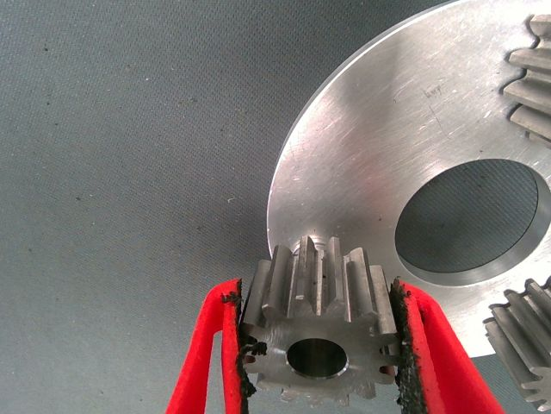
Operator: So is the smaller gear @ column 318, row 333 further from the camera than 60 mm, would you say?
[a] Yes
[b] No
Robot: a
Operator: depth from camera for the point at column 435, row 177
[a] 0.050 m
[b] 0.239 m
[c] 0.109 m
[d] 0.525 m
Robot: c
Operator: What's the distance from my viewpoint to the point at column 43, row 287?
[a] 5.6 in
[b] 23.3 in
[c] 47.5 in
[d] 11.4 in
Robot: a
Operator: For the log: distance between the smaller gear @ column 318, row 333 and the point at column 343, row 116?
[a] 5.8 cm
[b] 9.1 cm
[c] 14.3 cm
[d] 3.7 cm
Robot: a
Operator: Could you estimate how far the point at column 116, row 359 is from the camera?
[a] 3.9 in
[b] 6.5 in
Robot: b
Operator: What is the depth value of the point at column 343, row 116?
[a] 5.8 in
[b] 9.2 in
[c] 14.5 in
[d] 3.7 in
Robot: d
